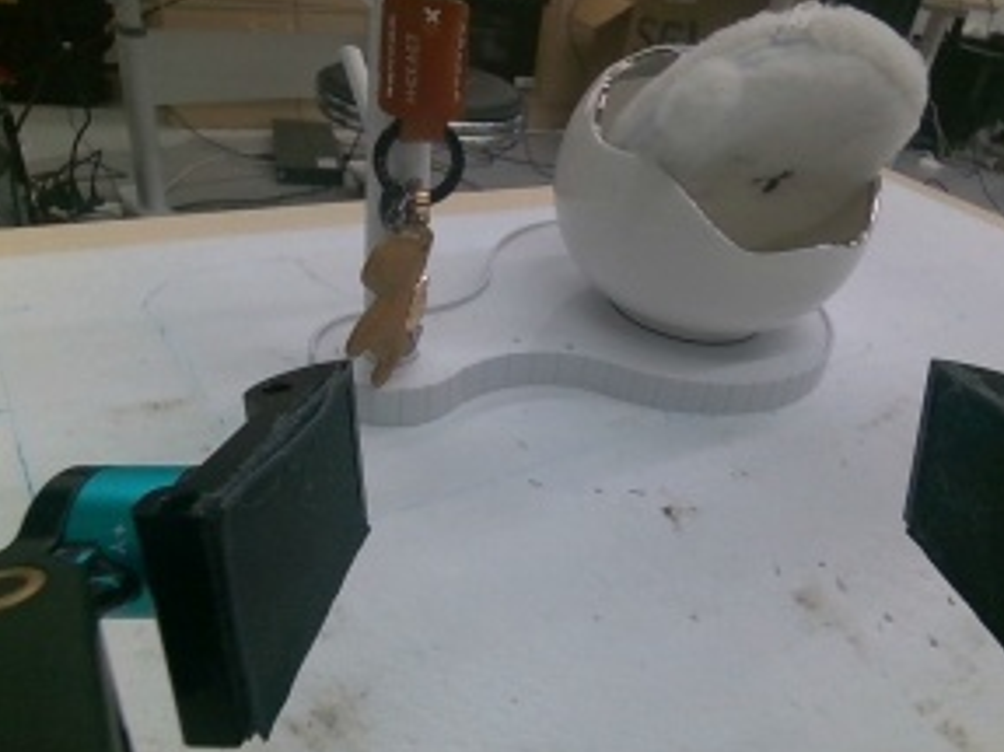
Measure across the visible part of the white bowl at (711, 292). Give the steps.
Physical size ≈ 12.3 cm
Edges: (568, 126), (825, 296)
Apparent size = √((825 - 568)² + (296 - 126)²) = 308 px
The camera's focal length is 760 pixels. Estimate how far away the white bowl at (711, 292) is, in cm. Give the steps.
Depth = focal length · physical size / apparent size = 760 · 12.3 / 308 = 30.4 cm
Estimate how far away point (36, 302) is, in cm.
29.4
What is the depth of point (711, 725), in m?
0.190
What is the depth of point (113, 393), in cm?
25.5
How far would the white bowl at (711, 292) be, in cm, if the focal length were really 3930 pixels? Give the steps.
Depth = focal length · physical size / apparent size = 3930 · 12.3 / 308 = 156.9 cm
